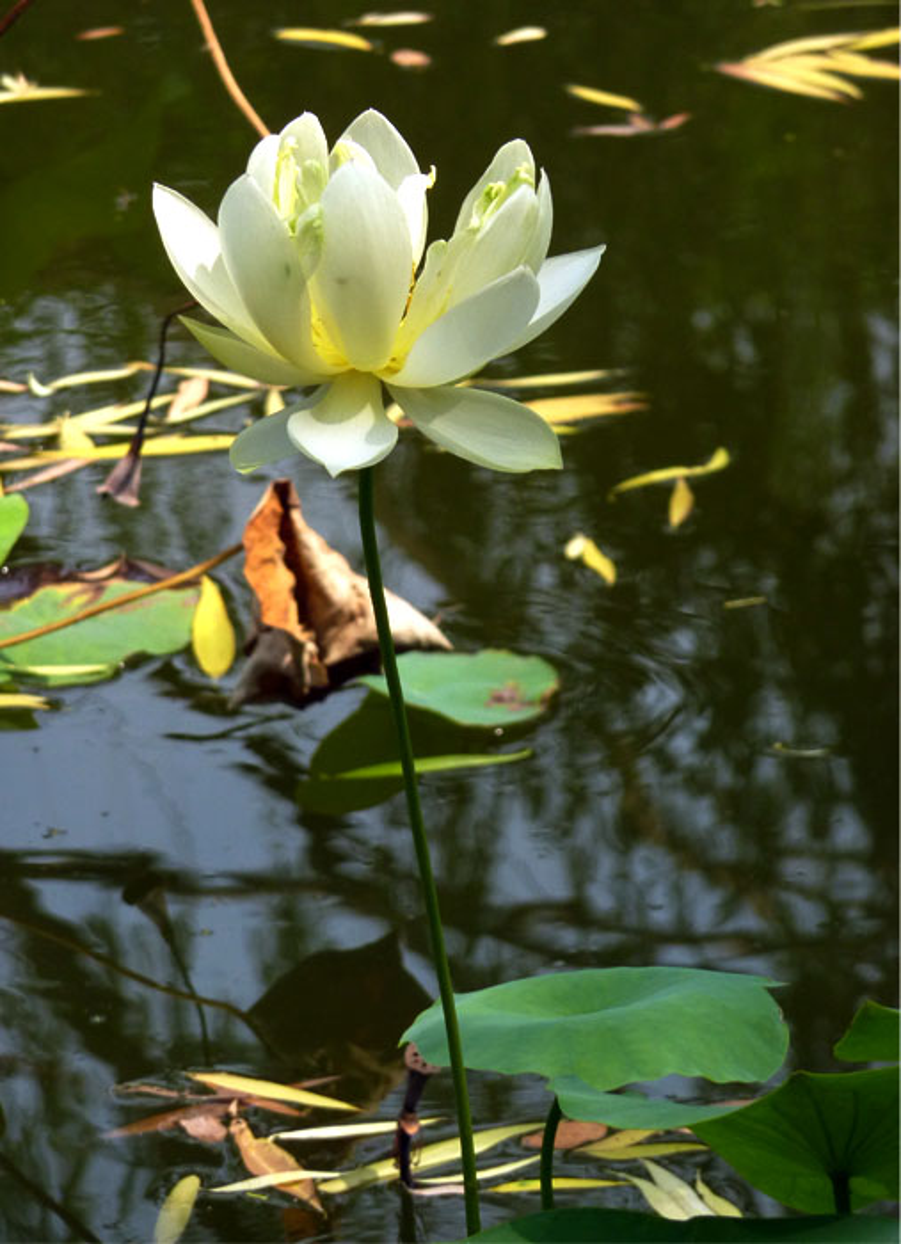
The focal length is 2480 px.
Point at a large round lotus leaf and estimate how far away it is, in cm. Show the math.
Location: (617, 1028)
Edge pixels: (404, 1035), (784, 1028)
Size in pixels = sqrt((784 - 404)^2 + (1035 - 1028)^2) = 380 px
Real size: about 17.9 cm
Distance = focal length * real size / size in pixels = 2480 * 17.9 / 380 = 116.8 cm
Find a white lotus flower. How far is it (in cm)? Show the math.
Location: (374, 295)
Edge pixels: (157, 217), (519, 345)
Size in pixels = sqrt((519 - 157)^2 + (345 - 217)^2) = 384 px
Real size: about 17.7 cm
Distance = focal length * real size / size in pixels = 2480 * 17.7 / 384 = 114.3 cm
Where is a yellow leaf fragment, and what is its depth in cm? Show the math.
Location: (269, 1090)
Edge pixels: (189, 1074), (356, 1108)
Size in pixels = sqrt((356 - 189)^2 + (1108 - 1074)^2) = 170 px
Real size: about 9.7 cm
Distance = focal length * real size / size in pixels = 2480 * 9.7 / 170 = 141.5 cm
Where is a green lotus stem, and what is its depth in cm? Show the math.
Location: (423, 846)
Edge pixels: (365, 468), (477, 1230)
Size in pixels = sqrt((477 - 365)^2 + (1230 - 468)^2) = 770 px
Real size: about 34.9 cm
Distance = focal length * real size / size in pixels = 2480 * 34.9 / 770 = 112.4 cm
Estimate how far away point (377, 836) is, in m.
1.69
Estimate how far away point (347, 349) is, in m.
1.14
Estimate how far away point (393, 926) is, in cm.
157.1
